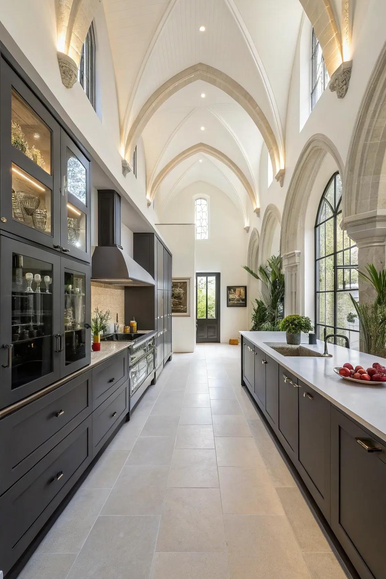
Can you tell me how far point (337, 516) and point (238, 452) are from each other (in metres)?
1.35

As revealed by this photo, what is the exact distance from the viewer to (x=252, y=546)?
171cm

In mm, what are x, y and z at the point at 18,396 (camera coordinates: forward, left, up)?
(1577, 912, -561)

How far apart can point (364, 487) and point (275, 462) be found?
151 centimetres

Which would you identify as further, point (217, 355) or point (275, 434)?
point (217, 355)

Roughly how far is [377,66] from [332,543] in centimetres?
398

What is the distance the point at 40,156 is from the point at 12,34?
0.68m

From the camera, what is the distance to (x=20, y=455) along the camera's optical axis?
5.15 feet

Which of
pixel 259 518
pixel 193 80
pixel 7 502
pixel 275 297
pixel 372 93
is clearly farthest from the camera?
pixel 275 297

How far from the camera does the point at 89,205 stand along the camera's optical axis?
269cm

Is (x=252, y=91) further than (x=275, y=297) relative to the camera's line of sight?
No

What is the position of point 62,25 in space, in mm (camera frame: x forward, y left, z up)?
(2604, 1107, 2253)

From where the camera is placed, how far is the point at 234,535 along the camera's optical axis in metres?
1.80

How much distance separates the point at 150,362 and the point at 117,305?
118 centimetres

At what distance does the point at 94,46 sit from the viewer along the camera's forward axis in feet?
12.7

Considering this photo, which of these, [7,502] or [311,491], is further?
[311,491]

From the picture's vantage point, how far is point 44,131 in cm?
194

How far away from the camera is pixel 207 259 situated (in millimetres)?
11275

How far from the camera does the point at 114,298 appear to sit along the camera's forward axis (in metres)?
5.18

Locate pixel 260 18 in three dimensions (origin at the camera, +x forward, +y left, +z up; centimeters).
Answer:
(484, -108, 432)

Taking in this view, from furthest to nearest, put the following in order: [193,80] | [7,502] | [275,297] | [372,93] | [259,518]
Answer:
[275,297] > [193,80] > [372,93] > [259,518] > [7,502]

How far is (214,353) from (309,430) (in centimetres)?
675

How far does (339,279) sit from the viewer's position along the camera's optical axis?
517 cm
